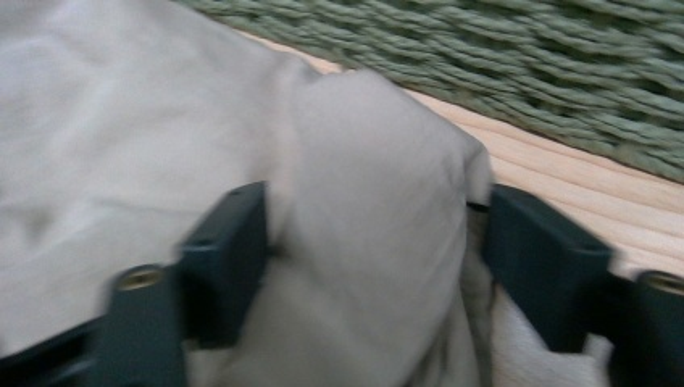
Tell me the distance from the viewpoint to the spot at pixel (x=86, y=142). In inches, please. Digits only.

5.1

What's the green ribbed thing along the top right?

It's a coarse woven item, something like a placemat or mat.

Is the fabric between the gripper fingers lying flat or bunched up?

It's bunched up into a raised fold.

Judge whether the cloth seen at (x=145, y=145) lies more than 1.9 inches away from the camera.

yes

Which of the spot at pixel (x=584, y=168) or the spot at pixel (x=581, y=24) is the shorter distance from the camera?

spot at pixel (x=581, y=24)

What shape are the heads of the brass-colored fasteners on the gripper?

They're round.

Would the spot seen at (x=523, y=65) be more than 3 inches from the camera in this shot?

yes

